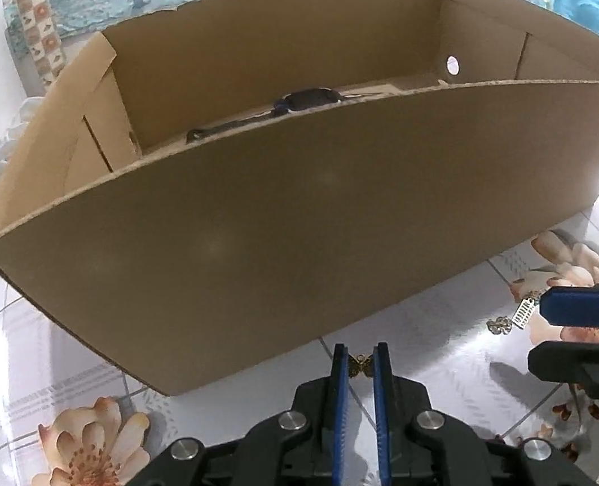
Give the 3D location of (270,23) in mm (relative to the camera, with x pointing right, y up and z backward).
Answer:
(-30, 172, -233)

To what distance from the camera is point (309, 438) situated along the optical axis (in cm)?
7.6

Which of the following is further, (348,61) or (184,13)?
(348,61)

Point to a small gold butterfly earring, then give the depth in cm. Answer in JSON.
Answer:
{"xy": [360, 364], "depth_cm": 14.1}

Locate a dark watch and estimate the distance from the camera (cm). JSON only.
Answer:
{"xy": [308, 99], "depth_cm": 25.8}

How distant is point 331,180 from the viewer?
0.080 metres

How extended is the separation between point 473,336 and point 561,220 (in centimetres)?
11.2

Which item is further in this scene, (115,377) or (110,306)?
(115,377)

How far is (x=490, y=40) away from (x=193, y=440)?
32.3cm

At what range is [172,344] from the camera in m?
0.110

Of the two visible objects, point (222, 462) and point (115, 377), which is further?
point (115, 377)

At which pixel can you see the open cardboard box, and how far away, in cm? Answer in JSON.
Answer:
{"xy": [302, 226], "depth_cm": 8.9}

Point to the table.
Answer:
(48, 339)

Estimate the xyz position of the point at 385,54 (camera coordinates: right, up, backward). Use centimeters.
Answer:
(7.3, 17.9, -28.5)

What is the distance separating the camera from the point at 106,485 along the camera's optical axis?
0.375 ft

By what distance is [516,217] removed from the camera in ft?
0.461

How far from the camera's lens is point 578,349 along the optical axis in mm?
82

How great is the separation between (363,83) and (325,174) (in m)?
0.267

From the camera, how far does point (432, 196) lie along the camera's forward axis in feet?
0.326

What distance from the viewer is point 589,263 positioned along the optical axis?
0.159m

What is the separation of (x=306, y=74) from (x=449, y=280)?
0.214m
